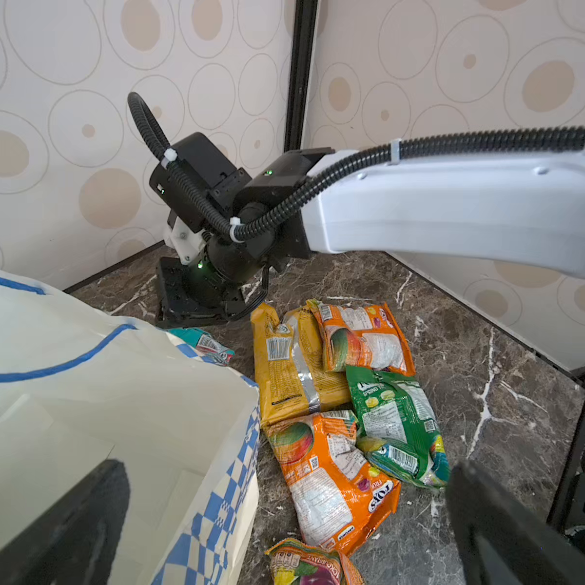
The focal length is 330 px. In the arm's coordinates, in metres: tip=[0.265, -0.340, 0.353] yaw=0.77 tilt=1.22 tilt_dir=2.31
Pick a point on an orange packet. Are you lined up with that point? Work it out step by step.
Orange packet: pixel (364, 340)
Going straight down, the gripper lands at: (262, 580)
Gap right in the image: about 0.140 m
Gap up in the image: about 0.259 m
Image right, in the arm's axes = (cos(yaw), sin(yaw)) = (cos(0.77), sin(0.77)) = (0.718, 0.696)
Image up, in the arm's axes = (-sin(yaw), cos(yaw)) = (-0.696, 0.718)
Move = gap right * image right + gap up * image up = 0.140 * (0.718, 0.696) + 0.259 * (-0.696, 0.718) = (-0.080, 0.283) m
Target = tip + move = (0.265, -0.340) + (-0.080, 0.283) = (0.185, -0.057) m
Distance to move = sqrt((-0.080)^2 + 0.283^2) = 0.294 m
Lined up (within 0.02 m)? 0.294 >= 0.02, so no
